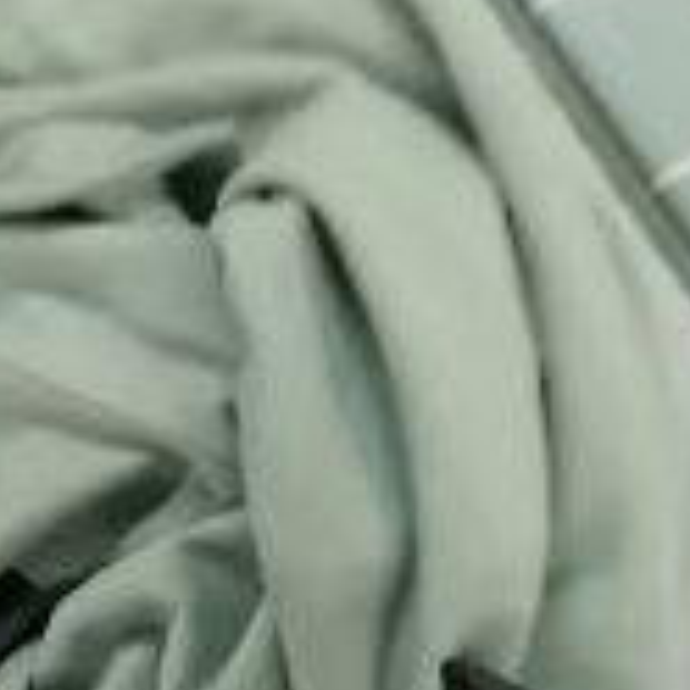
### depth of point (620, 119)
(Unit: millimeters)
Approx. 291 mm

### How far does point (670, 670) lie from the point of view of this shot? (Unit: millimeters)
Approx. 261 mm

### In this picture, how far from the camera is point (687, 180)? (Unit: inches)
Approx. 11.2 in

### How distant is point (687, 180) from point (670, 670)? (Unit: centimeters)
Approx. 10.3 cm

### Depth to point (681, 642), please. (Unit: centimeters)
Approx. 26.2 cm

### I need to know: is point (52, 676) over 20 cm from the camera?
Yep

